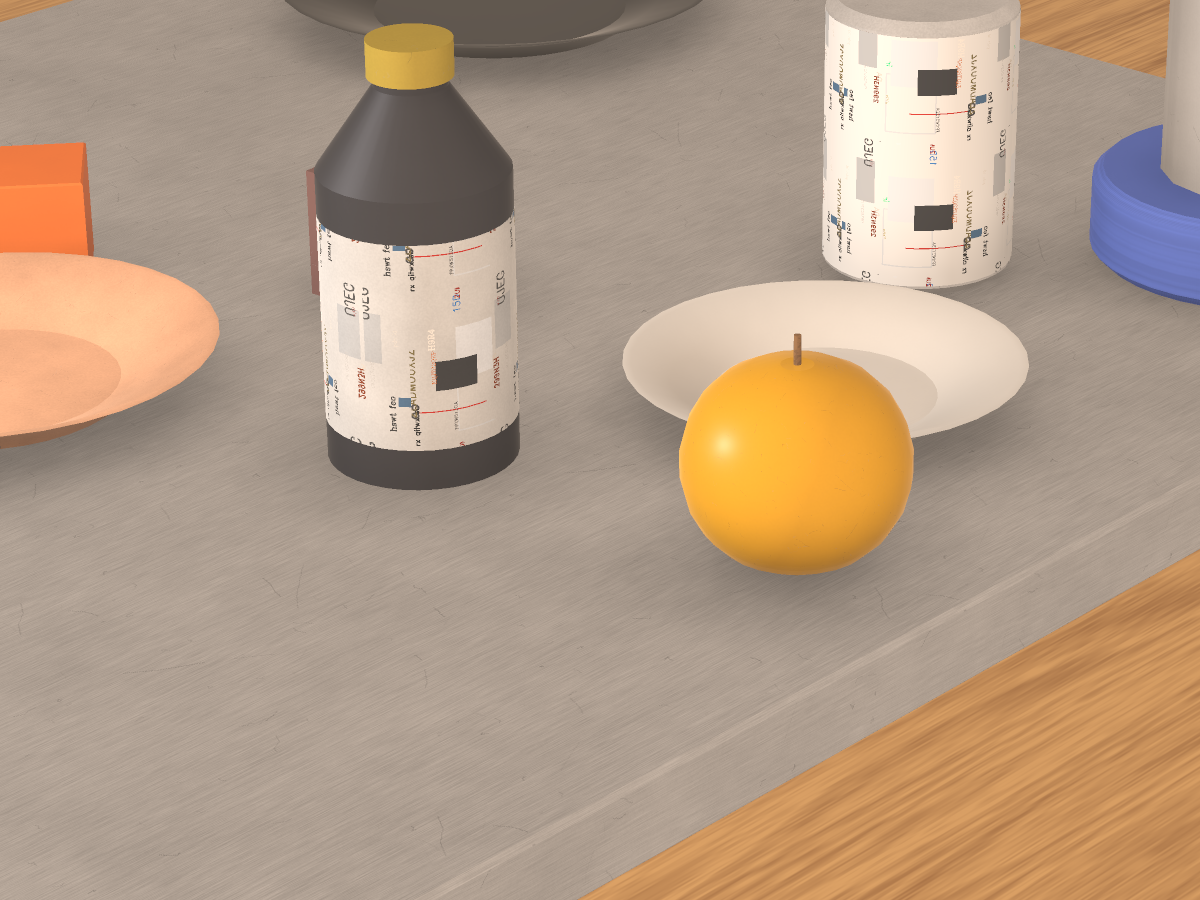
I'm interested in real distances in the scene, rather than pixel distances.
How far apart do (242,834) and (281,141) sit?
0.571 meters

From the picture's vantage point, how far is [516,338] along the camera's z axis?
1.269 metres

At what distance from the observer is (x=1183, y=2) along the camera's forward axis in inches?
54.58

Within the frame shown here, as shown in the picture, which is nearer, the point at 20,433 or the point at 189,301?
the point at 20,433

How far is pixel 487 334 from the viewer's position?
1.246 metres

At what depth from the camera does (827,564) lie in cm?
117.7

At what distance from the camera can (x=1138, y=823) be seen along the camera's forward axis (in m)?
2.616

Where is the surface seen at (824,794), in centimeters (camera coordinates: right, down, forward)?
(16.3, 25.0, 265.8)

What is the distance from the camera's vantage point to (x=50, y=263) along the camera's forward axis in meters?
1.401

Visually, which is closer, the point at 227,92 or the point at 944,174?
the point at 944,174

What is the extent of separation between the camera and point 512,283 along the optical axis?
1.255m

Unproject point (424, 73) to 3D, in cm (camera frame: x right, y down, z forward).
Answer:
(-5.8, -12.5, 121.6)

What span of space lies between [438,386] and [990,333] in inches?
8.59

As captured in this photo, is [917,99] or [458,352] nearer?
[458,352]

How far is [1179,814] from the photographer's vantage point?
8.617 ft

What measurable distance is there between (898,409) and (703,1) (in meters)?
0.588

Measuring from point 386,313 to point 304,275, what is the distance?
0.209 metres
